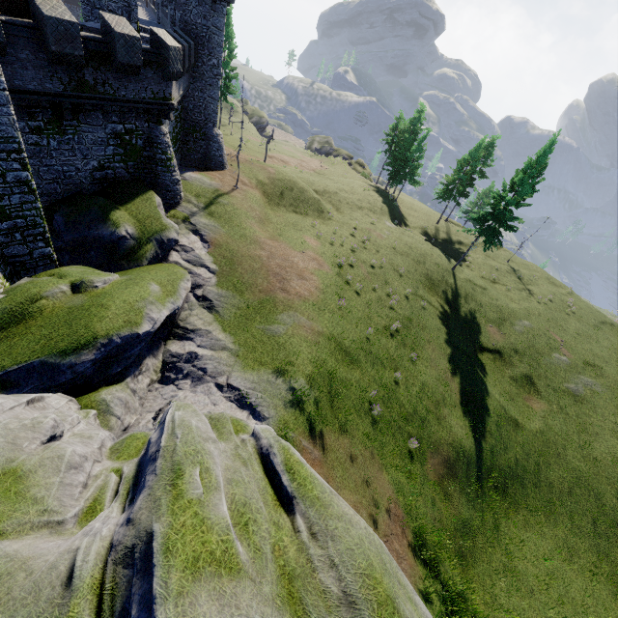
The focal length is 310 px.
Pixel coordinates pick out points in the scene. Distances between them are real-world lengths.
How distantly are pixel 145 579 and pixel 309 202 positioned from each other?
34456mm

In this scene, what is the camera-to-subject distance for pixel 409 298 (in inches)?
1155

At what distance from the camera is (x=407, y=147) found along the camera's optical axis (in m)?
47.4

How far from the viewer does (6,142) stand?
11.9 meters

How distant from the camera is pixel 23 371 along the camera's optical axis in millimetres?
10844

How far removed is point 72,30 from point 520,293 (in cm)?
4743

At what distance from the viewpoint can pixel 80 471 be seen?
669 centimetres

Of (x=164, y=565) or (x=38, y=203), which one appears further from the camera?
(x=38, y=203)

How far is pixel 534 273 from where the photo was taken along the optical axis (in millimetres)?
46938

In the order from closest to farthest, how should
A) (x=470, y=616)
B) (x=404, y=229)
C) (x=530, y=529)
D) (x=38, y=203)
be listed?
(x=38, y=203) → (x=470, y=616) → (x=530, y=529) → (x=404, y=229)

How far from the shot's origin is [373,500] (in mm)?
14461

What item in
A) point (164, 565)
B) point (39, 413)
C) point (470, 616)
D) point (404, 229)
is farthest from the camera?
point (404, 229)

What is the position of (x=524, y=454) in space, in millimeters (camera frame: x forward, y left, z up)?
(23500, -16413, -11052)

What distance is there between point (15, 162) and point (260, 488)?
15857 mm

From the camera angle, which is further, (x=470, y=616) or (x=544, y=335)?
(x=544, y=335)

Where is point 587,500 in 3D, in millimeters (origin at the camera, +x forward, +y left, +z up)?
(22062, -19891, -13686)

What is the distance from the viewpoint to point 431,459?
19.5 m

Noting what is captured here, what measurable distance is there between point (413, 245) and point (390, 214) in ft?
26.8

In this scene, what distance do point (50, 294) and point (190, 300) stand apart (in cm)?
692

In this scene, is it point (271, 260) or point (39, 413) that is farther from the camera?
point (271, 260)

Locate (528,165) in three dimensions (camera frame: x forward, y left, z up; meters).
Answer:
(28.70, -20.41, 13.32)

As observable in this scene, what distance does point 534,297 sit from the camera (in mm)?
39844

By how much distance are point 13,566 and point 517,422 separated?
30121 mm
